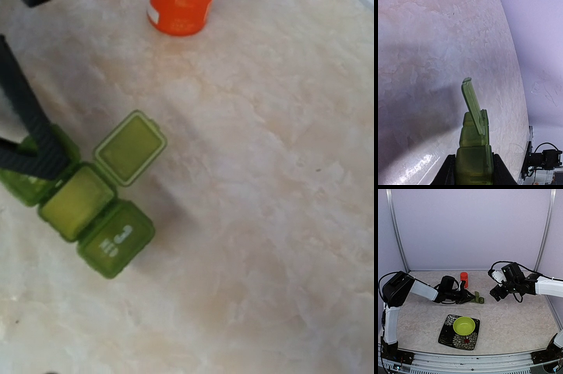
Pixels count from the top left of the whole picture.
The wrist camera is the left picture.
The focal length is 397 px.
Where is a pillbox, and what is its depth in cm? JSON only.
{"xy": [81, 206], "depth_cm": 20.4}
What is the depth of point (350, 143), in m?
0.33
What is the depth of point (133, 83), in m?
0.30
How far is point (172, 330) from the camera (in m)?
0.24
